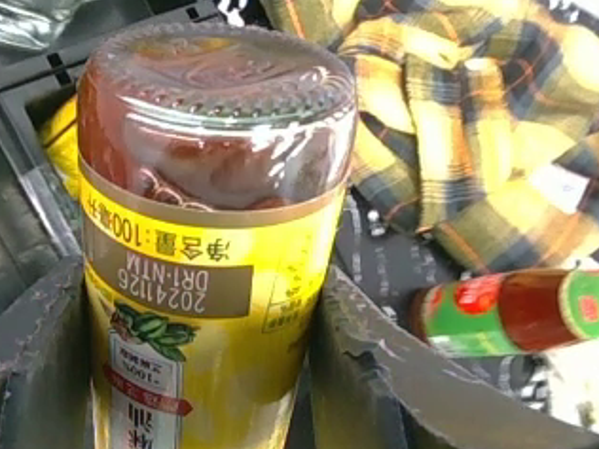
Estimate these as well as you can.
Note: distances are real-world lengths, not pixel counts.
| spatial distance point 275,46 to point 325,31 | 40.8 cm. |
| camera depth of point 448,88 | 55.9 cm. |
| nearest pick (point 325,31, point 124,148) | Point 124,148. |
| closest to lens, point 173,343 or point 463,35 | Point 173,343. |
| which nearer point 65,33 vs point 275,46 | Point 275,46. |
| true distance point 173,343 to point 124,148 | 3.3 cm. |
